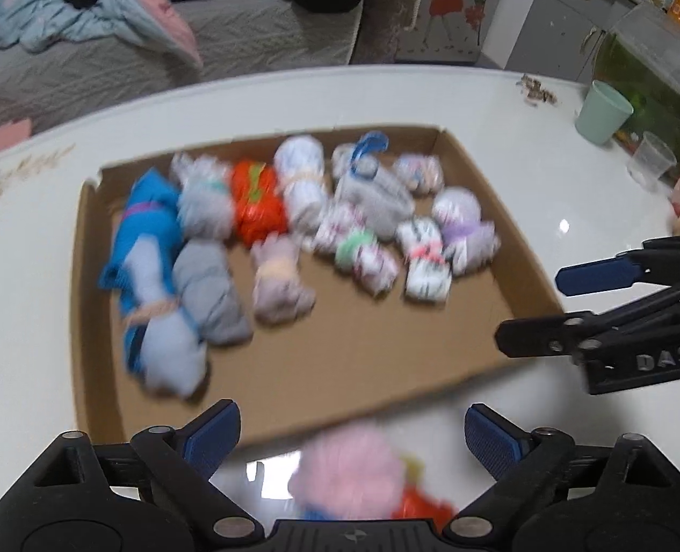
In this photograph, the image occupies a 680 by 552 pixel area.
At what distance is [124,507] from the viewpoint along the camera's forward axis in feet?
0.190

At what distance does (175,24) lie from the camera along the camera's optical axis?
76.5 centimetres

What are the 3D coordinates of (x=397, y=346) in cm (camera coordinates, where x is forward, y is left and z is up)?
(27.1, -3.9, -4.7)

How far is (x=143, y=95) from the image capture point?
90.4 cm

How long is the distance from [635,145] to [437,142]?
421 mm

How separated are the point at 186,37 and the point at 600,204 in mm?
922

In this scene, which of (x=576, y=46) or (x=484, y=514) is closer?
(x=484, y=514)

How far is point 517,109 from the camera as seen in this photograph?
1.633ft

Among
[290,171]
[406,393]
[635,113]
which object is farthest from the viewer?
[635,113]

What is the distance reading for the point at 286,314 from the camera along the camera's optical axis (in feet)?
0.851

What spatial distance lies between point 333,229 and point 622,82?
0.559 metres

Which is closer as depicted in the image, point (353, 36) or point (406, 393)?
point (406, 393)

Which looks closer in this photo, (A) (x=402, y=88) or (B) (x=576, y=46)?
(A) (x=402, y=88)

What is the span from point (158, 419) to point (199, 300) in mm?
80

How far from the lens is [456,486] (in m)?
0.226

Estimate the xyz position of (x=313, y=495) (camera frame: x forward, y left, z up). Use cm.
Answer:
(17.8, 1.4, -10.7)

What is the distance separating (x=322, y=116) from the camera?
41.3 centimetres

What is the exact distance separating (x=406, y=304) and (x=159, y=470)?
23.5cm

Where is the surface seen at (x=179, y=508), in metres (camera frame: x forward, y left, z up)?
(0.062, 0.031, -0.042)

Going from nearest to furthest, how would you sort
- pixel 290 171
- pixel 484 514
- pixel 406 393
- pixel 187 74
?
pixel 484 514
pixel 406 393
pixel 290 171
pixel 187 74

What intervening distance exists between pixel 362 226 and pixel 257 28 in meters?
0.885

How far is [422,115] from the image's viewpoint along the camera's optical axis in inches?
17.34

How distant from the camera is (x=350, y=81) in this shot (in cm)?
46.3
